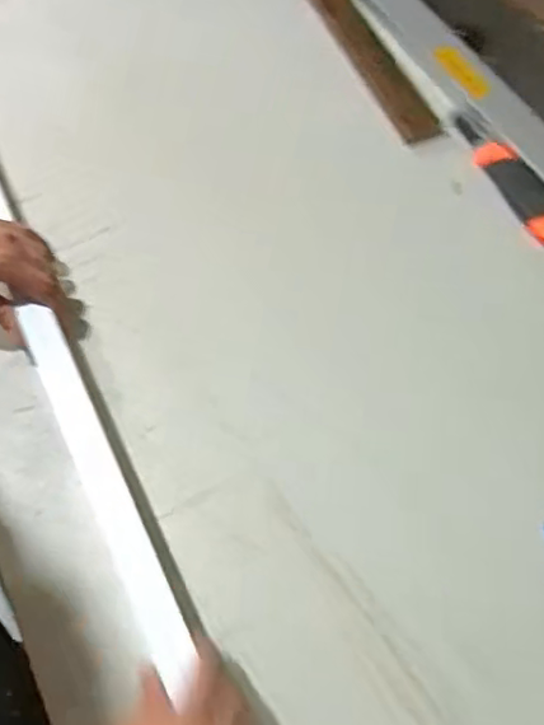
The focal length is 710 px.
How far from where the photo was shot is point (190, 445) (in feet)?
2.114

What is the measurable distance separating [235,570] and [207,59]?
0.614 m

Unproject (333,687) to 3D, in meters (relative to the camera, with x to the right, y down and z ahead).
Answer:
(0.044, 0.250, 0.595)

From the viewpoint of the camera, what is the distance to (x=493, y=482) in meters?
0.638

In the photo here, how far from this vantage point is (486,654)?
0.598m

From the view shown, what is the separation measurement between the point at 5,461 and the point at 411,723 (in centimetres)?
38.4

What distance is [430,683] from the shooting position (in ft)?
1.953

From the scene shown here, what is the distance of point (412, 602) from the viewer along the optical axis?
61.1cm

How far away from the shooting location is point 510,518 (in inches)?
24.67

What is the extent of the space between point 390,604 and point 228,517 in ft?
0.476

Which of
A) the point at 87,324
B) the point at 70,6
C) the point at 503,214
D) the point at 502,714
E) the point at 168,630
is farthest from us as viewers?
the point at 70,6

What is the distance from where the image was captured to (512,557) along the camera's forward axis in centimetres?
61.7

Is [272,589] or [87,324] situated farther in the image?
[87,324]

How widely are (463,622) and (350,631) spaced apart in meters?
0.087

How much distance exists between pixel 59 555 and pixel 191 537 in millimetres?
114

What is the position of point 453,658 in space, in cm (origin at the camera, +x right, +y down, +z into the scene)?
(13.5, 22.4, 60.0)

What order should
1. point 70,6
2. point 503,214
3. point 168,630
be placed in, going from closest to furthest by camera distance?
point 168,630 < point 503,214 < point 70,6

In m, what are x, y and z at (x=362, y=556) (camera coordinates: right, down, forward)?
(0.070, 0.156, 0.619)

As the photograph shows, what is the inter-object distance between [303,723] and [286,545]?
0.129m

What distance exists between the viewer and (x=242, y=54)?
858 mm

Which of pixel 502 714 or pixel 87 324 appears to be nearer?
pixel 502 714

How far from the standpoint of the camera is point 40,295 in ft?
2.022

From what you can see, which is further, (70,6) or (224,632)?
(70,6)
